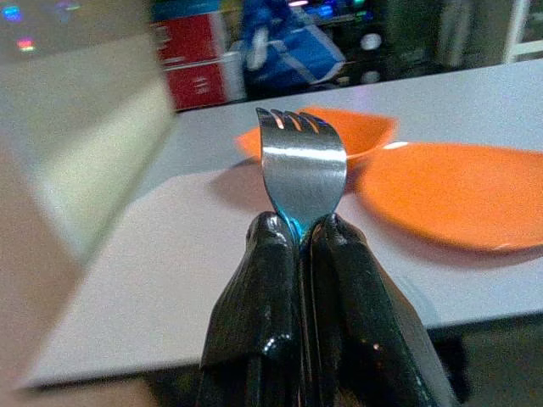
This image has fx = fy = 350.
The surface at (456, 315) vs the surface at (331, 231): is the first one farther from the camera?
Answer:
yes
How much distance separates the camera from the surface at (27, 118)? Roughly is fine.
Answer:
about 359 mm
What's the depth of the surface at (529, 263) in this frame? Roughly is fine.
Answer:
about 273 mm
Camera distance of the surface at (527, 280)? Roughly is fine.
Answer:
about 260 mm
Is the surface at (176, 55) less than 500 mm out from the lens?
Answer:
no
Depth estimate for the surface at (440, 293), please. Roughly is fine.
Answer:
about 259 mm
